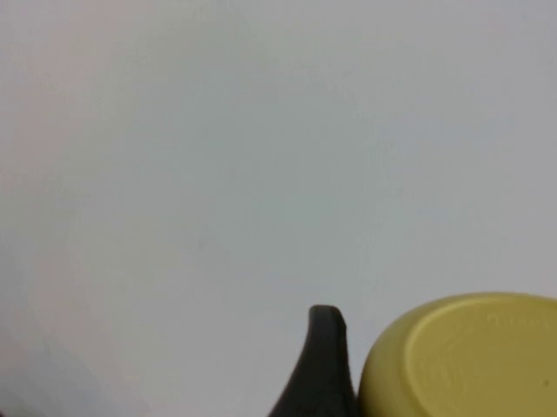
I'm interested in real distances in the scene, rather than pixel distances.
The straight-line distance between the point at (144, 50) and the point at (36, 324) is 14.8 inches.
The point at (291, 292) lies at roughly 26.3 inches from the camera.
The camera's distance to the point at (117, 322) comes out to 27.0 inches.
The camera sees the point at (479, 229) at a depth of 25.5 inches.
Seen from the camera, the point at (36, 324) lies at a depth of 26.6 inches.
